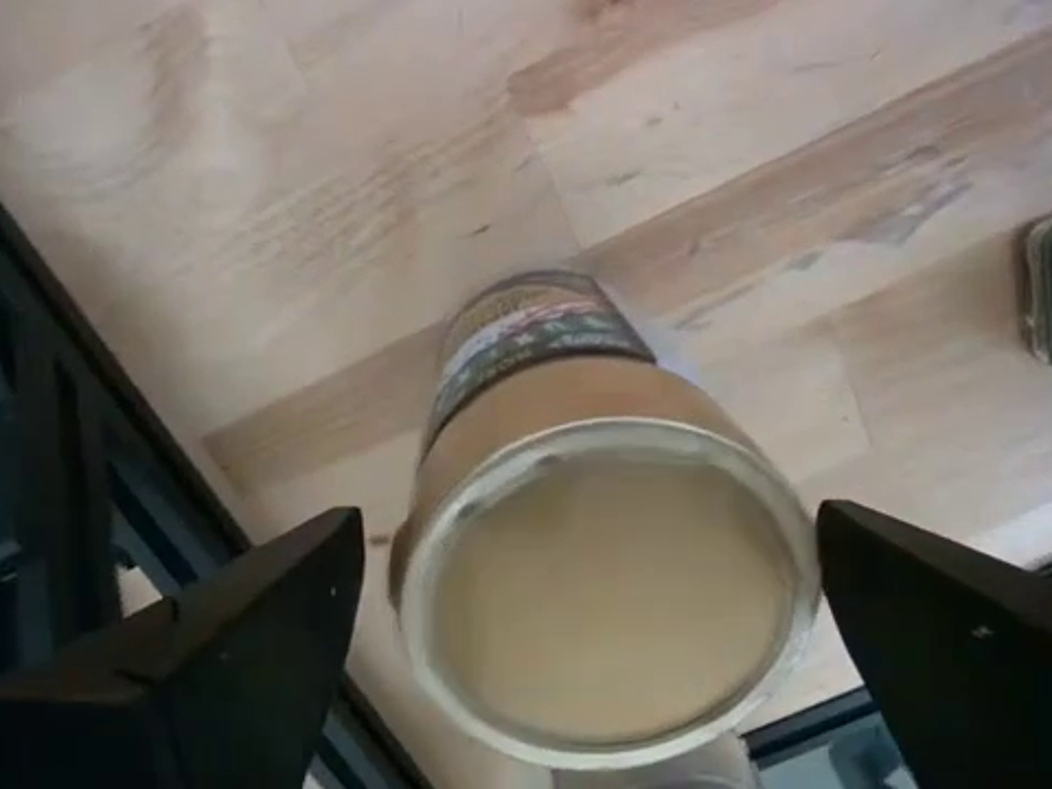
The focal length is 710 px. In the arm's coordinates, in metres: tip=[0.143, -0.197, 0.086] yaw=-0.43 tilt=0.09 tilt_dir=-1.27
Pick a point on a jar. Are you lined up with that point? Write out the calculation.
Jar: at (592, 546)
Spot straight below the gripper: (584, 525)
Offset right in the picture ≈ -0.001 m
Offset up in the picture ≈ 0.005 m (measured in the arm's xy plane; from this camera angle, the point appears below the landing spot)
Picture right, in the arm's axes = (cos(yaw), sin(yaw)) = (cos(-0.43), sin(-0.43)) = (0.909, -0.417)
Picture up, in the arm's axes = (-sin(yaw), cos(yaw)) = (0.417, 0.909)
Move = offset right · picture right + offset up · picture up = -0.001 · (0.909, -0.417) + 0.005 · (0.417, 0.909) = (0.001, 0.005) m
New position = tip + move = (0.143, -0.197) + (0.001, 0.005) = (0.144, -0.192) m
Length of the move = √(0.001² + 0.005²) = 0.005 m
Lined up (within 0.02 m)? 0.005 < 0.02, so yes
